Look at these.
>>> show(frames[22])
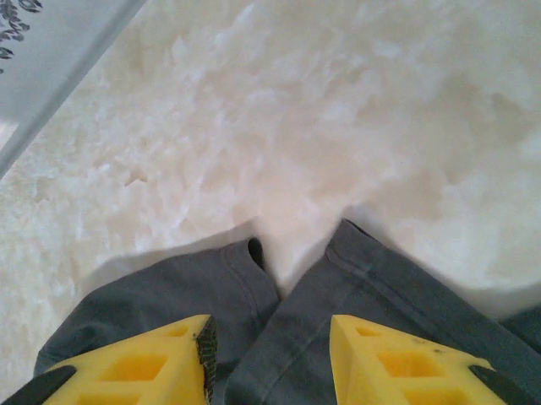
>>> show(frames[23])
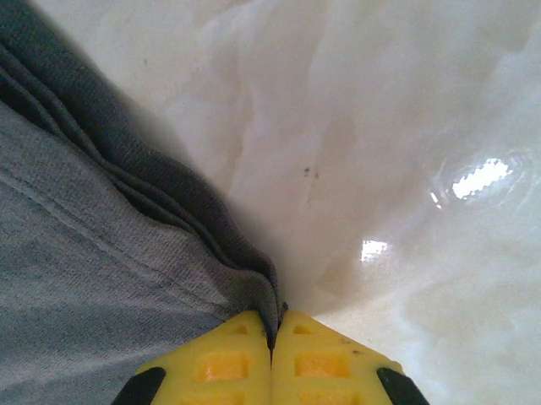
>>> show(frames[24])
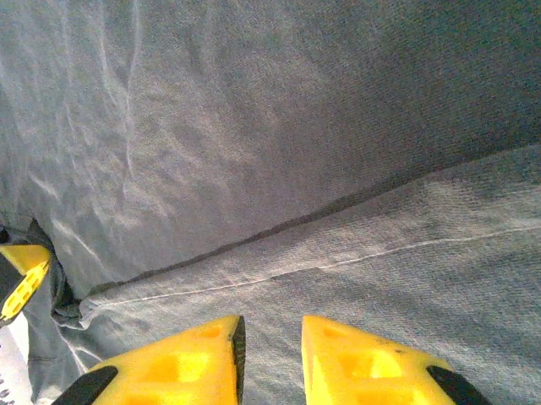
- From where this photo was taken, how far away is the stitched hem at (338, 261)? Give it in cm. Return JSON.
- {"result_cm": 13.4}
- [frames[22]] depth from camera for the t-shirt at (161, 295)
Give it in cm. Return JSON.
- {"result_cm": 22.9}
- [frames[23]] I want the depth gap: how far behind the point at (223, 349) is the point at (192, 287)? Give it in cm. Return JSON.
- {"result_cm": 2.0}
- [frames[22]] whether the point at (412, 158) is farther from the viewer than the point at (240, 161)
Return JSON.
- {"result": false}
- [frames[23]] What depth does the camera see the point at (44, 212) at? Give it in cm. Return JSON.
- {"result_cm": 8.7}
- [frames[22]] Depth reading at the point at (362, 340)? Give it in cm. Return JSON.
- {"result_cm": 7.4}
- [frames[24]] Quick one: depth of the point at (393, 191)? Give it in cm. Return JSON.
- {"result_cm": 11.2}
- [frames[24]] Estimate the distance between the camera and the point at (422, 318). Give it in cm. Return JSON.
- {"result_cm": 12.1}
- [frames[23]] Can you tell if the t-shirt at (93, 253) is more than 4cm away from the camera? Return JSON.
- {"result": true}
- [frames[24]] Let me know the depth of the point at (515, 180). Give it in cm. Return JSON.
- {"result_cm": 9.1}
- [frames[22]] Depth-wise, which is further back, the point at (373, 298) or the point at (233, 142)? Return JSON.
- {"result": "point at (233, 142)"}
